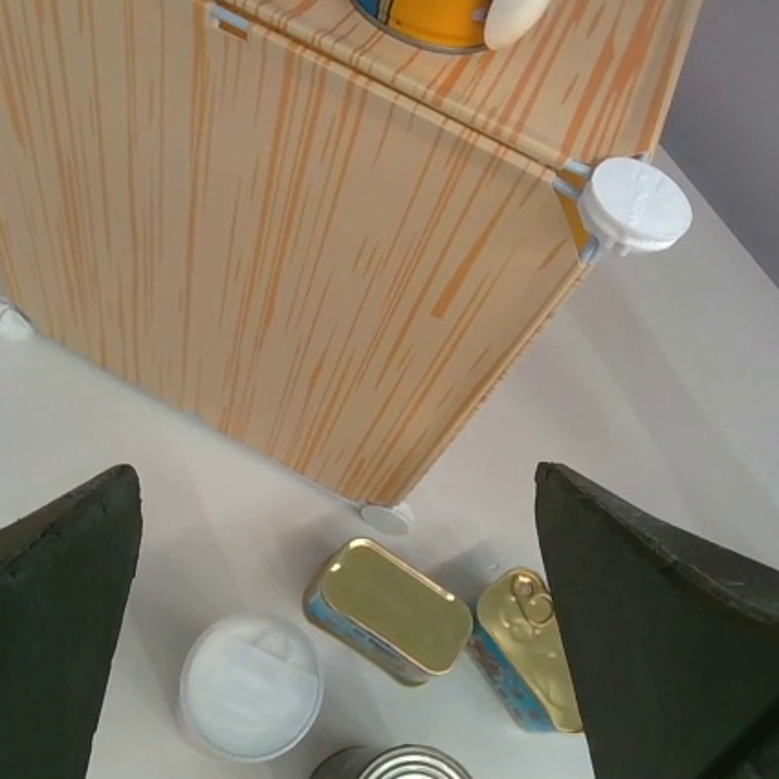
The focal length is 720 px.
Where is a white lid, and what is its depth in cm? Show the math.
Location: (253, 688)
Endpoints: (183, 679), (321, 697)
Size in the image = √((321 − 183)² + (697 − 679)²) = 139 px
Real size ≈ 6.4 cm
Depth = focal length × real size / size in the image = 720 × 6.4 / 139 = 33.2 cm
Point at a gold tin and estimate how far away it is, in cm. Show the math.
Location: (367, 596)
Endpoints: (321, 567), (457, 657)
Size in the image = √((457 − 321)² + (657 − 567)²) = 163 px
Real size ≈ 9.8 cm
Depth = focal length × real size / size in the image = 720 × 9.8 / 163 = 43.3 cm
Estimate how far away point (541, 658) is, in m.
0.440
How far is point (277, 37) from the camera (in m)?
0.245
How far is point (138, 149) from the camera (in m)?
0.318
